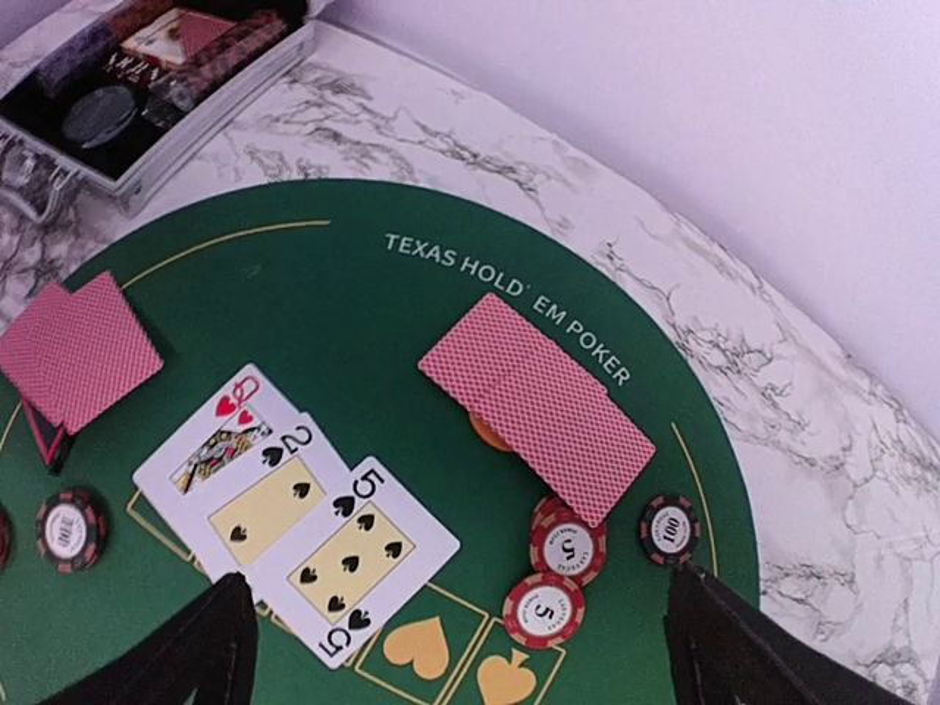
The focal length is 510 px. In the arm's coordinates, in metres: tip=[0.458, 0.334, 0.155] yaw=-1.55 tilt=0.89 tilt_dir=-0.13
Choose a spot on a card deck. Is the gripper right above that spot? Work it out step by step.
Card deck: at (367, 550)
Spot straight below the gripper: (406, 583)
Error right in the picture ≈ -0.019 m
Error up in the picture ≈ 0.015 m
Picture right, in the arm's axes = (cos(yaw), sin(yaw)) = (cos(-1.55), sin(-1.55)) = (0.021, -1.000)
Picture up, in the arm's axes = (-sin(yaw), cos(yaw)) = (1.000, 0.021)
Move = error right · picture right + error up · picture up = -0.019 · (0.021, -1.000) + 0.015 · (1.000, 0.021) = (0.015, 0.019) m
Goal = tip + move = (0.458, 0.334) + (0.015, 0.019) = (0.473, 0.353) m
Length of the move = √(0.015² + 0.019²) = 0.024 m
Lined up (within 0.02 m)? 0.024 ≥ 0.02, so no
